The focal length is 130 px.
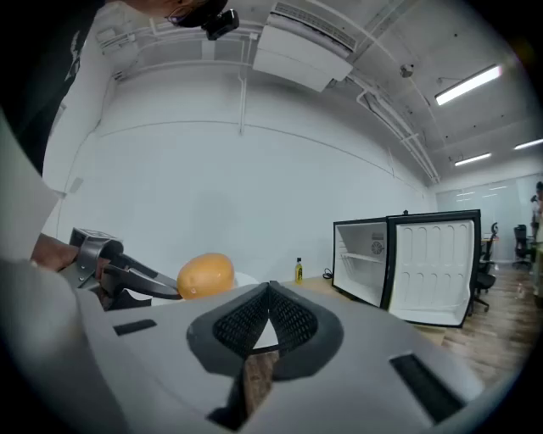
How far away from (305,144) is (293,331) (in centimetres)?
135.8

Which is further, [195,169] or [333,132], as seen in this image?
[333,132]

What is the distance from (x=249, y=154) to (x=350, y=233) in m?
0.959

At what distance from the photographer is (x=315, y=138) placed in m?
1.169

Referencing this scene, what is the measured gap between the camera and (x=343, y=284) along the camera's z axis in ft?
2.364

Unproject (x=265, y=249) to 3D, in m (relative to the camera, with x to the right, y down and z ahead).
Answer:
(-0.047, 0.233, 0.932)

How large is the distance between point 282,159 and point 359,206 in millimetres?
994

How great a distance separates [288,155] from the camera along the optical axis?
1.058 metres

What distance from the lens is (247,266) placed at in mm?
882

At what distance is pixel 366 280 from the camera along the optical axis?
69.0cm

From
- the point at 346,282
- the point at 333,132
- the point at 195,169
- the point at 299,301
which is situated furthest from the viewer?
the point at 333,132

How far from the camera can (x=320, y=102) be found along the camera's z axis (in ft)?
4.146

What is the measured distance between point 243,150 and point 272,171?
0.290 m

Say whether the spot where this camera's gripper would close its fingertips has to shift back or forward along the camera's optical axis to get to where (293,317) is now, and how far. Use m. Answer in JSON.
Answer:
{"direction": "back", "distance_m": 0.032}

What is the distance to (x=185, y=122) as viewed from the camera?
0.802m

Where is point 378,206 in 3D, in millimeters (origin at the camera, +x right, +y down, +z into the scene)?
(1419, -157, 1398)

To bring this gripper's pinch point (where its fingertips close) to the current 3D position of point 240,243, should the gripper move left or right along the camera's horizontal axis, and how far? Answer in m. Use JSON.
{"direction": "left", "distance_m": 0.212}

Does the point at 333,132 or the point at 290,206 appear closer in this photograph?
the point at 290,206

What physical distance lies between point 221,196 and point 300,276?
2.792 ft

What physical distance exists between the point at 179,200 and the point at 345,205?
4.810ft

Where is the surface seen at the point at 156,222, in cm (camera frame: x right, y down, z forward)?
(-79.9, 2.9, 71.4)

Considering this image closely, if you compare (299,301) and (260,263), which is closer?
(299,301)

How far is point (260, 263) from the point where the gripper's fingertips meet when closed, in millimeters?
856

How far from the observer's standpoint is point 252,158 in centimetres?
96.0

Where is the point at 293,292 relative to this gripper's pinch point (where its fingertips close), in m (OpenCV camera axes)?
(0.024, 0.005, -0.016)

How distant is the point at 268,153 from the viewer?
1.004m

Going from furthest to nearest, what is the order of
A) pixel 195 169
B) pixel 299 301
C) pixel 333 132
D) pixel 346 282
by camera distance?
pixel 333 132 → pixel 195 169 → pixel 346 282 → pixel 299 301
